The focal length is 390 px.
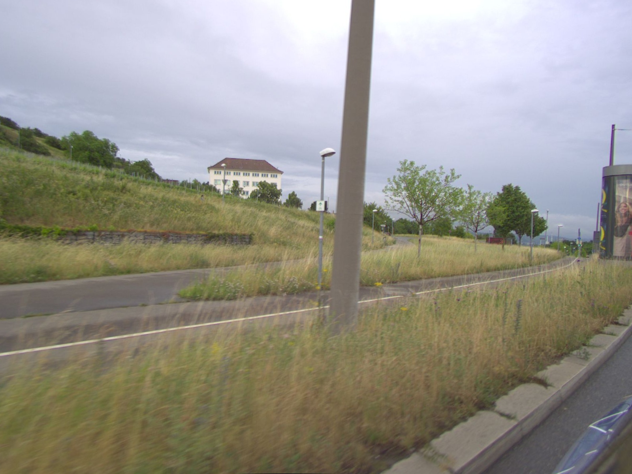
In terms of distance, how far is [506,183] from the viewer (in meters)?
43.3

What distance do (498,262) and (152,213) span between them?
19.9 m

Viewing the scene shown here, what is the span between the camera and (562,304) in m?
7.27

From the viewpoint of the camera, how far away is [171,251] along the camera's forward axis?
655 inches

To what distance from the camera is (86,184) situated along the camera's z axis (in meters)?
21.3

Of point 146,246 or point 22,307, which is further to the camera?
point 146,246

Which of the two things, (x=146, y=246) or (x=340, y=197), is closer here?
(x=340, y=197)

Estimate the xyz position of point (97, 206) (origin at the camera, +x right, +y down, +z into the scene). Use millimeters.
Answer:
(-11484, -1537, 19771)

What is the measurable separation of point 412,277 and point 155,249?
10.2m

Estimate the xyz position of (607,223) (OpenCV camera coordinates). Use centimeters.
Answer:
(1377, -64, 1966)

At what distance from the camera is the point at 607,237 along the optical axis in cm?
1970

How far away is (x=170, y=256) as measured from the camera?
16.1m

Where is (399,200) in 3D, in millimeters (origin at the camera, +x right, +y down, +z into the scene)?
(4632, -1982, 22235)

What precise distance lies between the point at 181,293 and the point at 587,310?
8.15m

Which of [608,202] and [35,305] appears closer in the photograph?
[35,305]

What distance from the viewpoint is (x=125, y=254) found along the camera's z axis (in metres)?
15.3

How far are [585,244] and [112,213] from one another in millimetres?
82797

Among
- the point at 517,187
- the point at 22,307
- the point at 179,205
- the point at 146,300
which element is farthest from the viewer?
the point at 517,187

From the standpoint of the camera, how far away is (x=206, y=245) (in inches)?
747

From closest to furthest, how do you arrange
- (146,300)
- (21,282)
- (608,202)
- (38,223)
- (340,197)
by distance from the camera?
(340,197) < (146,300) < (21,282) < (38,223) < (608,202)

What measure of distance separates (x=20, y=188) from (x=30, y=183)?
68 cm

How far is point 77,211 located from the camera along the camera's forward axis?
1863 centimetres

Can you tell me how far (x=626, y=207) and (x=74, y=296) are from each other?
73.5 ft
